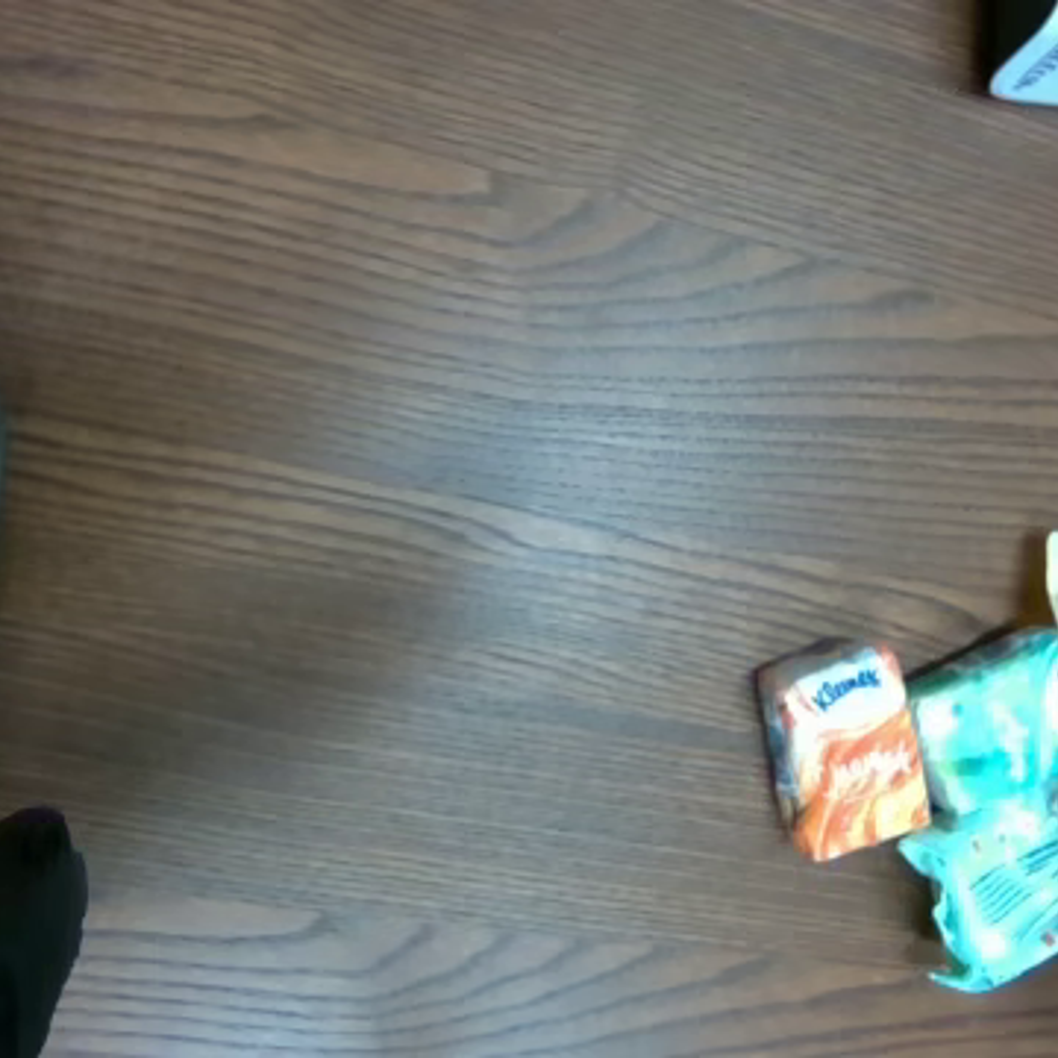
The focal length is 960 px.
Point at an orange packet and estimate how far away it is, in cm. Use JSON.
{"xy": [841, 736], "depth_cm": 36.1}
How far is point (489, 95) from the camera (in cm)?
35.8
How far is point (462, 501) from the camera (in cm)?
36.0
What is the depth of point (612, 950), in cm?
37.9
